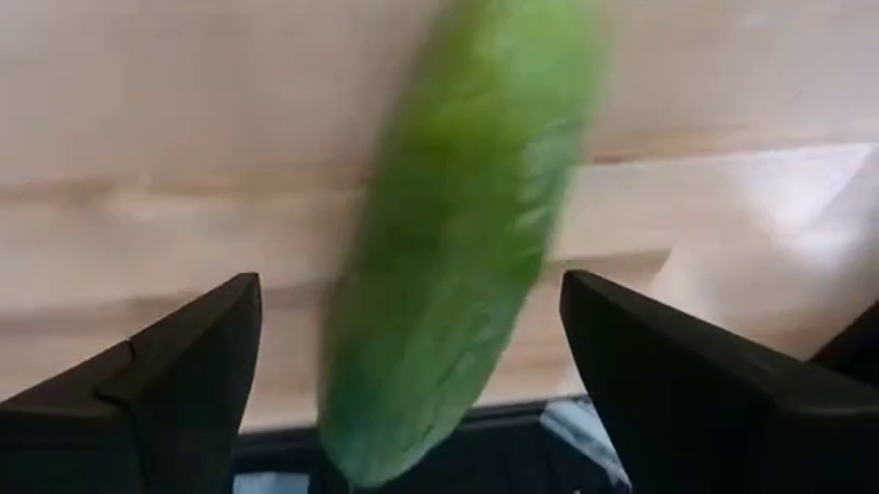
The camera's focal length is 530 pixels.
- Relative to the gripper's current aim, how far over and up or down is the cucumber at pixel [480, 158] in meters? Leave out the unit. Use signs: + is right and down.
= 0.010, -0.029
